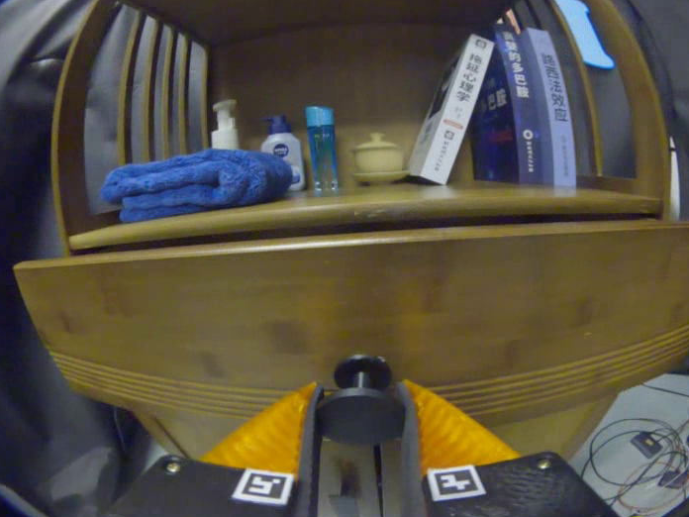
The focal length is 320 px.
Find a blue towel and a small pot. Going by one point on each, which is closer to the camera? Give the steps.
Blue towel: at (211, 179), depth ≈ 24.3 cm
Small pot: at (378, 155), depth ≈ 41.4 cm
Compare the depths: 24.3 < 41.4
Closer to the camera: blue towel
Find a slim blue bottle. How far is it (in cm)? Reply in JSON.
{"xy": [321, 135], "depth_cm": 42.7}
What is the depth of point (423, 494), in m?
0.060
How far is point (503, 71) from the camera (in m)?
0.311
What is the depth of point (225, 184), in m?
0.244
